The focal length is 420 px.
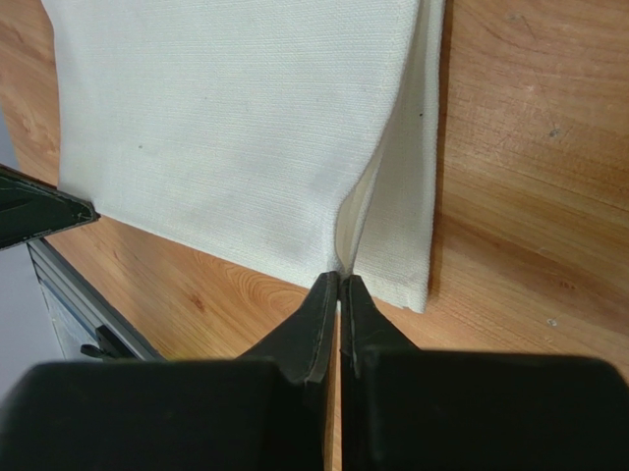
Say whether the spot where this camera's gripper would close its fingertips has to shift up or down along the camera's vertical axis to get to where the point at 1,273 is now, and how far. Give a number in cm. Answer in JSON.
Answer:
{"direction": "down", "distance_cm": 3.7}

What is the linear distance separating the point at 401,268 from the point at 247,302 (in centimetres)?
13.2

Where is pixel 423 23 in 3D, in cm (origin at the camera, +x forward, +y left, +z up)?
(13.3, -3.5, 6.8)

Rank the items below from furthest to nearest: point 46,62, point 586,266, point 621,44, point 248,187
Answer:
point 46,62, point 248,187, point 586,266, point 621,44

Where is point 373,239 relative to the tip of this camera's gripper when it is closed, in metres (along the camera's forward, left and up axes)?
(0.029, -0.017, 0.015)

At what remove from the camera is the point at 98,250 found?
17.08 inches

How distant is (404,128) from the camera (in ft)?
0.493

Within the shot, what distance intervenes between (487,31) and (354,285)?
86mm

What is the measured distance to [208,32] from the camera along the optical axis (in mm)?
200

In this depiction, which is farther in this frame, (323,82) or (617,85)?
(323,82)

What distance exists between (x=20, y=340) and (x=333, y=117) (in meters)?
0.730

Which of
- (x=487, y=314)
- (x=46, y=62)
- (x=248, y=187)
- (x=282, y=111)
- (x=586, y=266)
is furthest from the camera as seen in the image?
(x=46, y=62)

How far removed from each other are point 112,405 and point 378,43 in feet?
0.468

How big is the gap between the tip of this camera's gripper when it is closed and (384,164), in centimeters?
5.0

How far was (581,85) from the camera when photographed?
110 mm

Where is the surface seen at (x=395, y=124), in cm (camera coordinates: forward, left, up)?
(15.2, -3.0, 4.0)

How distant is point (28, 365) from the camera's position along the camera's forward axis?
2.345ft

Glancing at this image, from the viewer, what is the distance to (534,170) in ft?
0.416

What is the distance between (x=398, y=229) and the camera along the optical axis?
168 millimetres

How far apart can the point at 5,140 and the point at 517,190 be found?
0.617 m

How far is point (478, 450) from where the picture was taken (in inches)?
1.15

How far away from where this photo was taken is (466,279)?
158mm

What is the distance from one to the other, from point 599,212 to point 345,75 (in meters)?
0.098

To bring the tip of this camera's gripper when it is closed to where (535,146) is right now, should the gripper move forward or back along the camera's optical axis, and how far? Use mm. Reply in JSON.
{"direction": "back", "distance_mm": 25}

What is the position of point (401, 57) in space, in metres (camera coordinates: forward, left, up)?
(0.141, -0.030, 0.061)

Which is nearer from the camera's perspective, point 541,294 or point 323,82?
point 541,294

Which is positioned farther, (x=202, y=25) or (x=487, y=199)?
(x=202, y=25)
